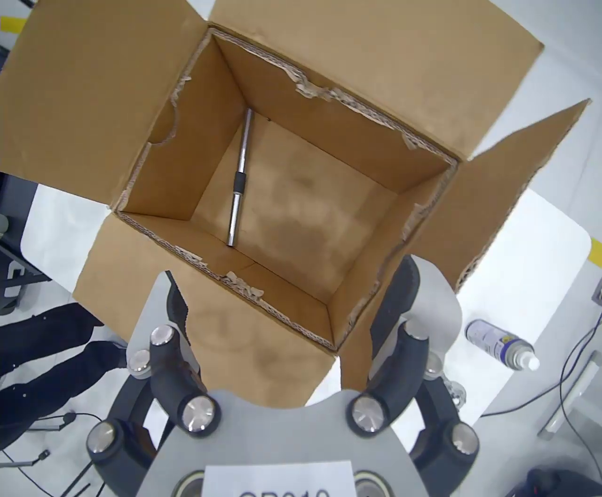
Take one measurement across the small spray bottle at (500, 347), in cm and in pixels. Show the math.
Actual size ≈ 4.3 cm
Edge pixels: (494, 358), (511, 333)
Apparent size = √((511 - 494)² + (358 - 333)²) = 30 px
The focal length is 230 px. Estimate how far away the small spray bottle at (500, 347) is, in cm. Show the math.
Depth = focal length · actual size / apparent size = 230 · 4.3 / 30 = 33.0 cm
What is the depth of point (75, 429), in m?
1.19
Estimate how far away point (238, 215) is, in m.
0.40
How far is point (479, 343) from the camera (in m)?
0.35
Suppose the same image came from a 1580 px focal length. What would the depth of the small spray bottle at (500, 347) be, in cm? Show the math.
Depth = focal length · actual size / apparent size = 1580 · 4.3 / 30 = 226.5 cm
